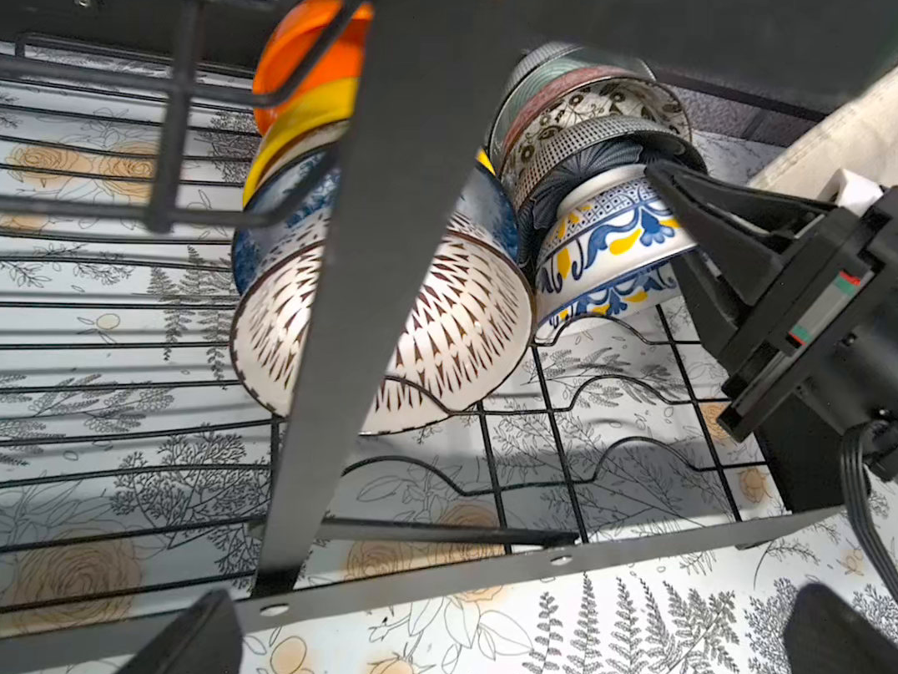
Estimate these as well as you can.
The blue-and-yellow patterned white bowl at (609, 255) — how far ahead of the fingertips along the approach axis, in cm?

15.0 centimetres

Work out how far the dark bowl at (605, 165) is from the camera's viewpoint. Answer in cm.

26.4 centimetres

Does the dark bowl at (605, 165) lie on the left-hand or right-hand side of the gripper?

right

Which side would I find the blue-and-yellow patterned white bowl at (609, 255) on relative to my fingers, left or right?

right

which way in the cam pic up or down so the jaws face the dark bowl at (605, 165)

up

